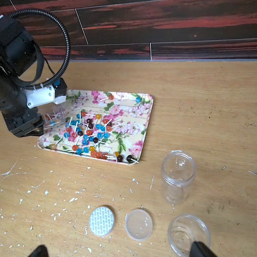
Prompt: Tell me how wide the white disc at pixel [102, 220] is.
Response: 0.05 meters

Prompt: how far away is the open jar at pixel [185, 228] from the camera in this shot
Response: 0.34 meters

